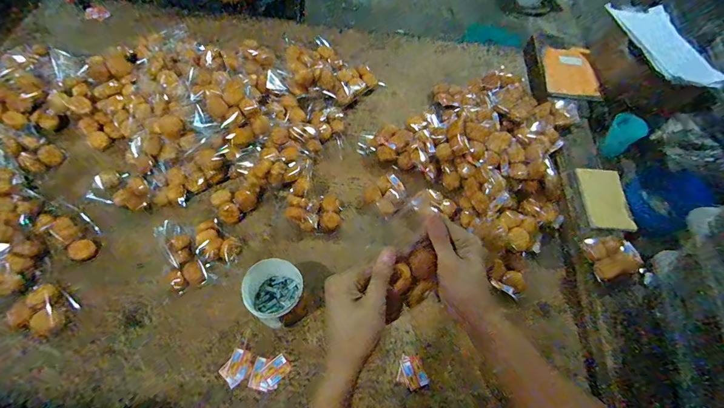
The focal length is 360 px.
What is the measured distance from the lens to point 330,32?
1285mm

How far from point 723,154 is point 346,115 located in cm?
97.9

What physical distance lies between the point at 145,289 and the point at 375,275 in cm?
64.2

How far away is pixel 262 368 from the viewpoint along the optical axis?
28.08 inches

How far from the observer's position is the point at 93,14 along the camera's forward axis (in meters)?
1.226

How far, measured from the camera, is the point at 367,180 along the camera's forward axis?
0.938 metres

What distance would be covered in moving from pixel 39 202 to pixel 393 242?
0.840 meters

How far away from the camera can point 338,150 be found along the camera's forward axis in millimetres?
978

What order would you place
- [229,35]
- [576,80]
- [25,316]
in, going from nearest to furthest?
1. [25,316]
2. [576,80]
3. [229,35]

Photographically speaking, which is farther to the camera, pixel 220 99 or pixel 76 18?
pixel 76 18

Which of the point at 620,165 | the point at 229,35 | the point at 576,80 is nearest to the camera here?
the point at 620,165

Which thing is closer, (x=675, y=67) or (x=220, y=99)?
(x=220, y=99)

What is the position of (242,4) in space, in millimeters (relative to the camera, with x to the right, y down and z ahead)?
(-426, -709, 1268)

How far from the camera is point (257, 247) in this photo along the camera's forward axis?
828 millimetres

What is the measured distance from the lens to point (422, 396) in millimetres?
708

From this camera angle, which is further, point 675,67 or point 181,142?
point 675,67

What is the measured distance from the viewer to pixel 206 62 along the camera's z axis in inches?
40.96

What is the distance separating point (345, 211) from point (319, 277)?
179mm

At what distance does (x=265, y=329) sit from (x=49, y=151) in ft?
2.471

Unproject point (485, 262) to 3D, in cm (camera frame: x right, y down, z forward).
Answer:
(28.9, 13.7, 83.4)

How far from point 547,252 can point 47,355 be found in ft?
3.549

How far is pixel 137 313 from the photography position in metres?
0.760

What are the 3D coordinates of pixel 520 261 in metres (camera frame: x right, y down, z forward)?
(0.369, 0.133, 0.828)
